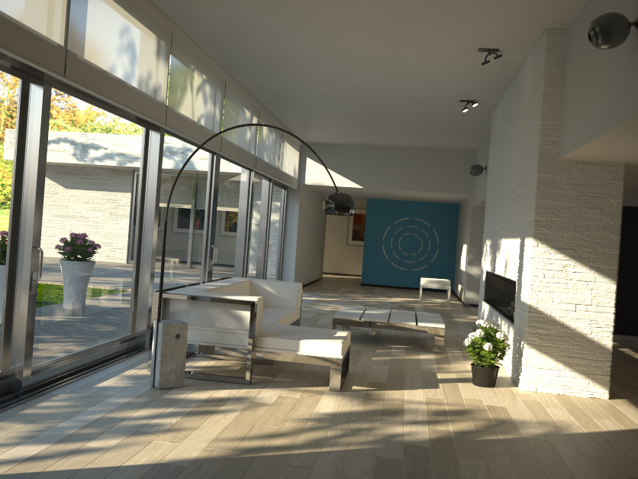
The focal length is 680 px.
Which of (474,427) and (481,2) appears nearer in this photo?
(474,427)

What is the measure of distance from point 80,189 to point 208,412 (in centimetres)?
198

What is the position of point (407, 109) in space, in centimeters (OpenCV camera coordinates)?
(126, -184, 963)

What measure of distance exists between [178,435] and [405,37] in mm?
4131

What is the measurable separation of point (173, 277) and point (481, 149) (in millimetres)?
7218

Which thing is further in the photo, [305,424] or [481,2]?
[481,2]

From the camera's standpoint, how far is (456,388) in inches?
222

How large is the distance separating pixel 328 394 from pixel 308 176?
29.7ft

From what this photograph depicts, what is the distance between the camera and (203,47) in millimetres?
7019

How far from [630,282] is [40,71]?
909 cm

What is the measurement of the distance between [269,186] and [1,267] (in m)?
7.70

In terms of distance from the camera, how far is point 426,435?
419cm

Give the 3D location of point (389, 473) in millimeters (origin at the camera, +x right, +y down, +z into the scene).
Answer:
(358, 1187, 3465)

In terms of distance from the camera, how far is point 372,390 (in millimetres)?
5316

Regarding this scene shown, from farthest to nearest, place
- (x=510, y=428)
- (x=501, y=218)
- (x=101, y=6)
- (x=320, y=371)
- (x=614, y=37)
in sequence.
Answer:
1. (x=501, y=218)
2. (x=320, y=371)
3. (x=101, y=6)
4. (x=510, y=428)
5. (x=614, y=37)

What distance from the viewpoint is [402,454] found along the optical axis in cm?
379

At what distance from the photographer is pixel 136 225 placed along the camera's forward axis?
6.14 meters

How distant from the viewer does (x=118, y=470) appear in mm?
3206

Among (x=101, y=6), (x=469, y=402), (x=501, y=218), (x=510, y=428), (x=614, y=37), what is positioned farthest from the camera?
(x=501, y=218)

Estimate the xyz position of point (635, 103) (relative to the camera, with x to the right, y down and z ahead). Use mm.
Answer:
(1746, -751, 3779)

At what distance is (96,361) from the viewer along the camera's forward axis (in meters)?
5.44

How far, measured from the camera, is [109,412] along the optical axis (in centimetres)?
415

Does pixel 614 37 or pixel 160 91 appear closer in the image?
pixel 614 37
